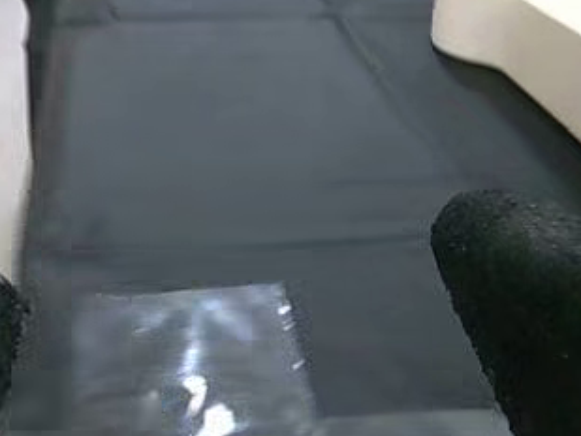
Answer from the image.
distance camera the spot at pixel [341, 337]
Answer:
Depth: 0.217 meters.
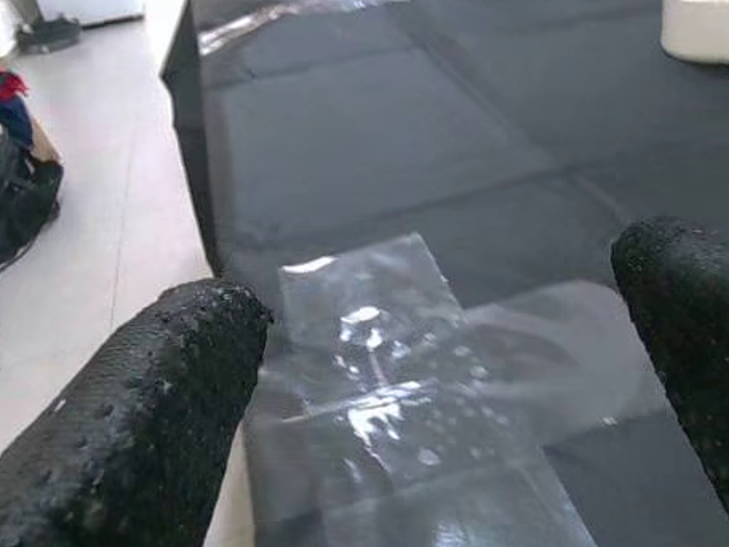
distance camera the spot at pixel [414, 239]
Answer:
Depth: 0.262 meters.
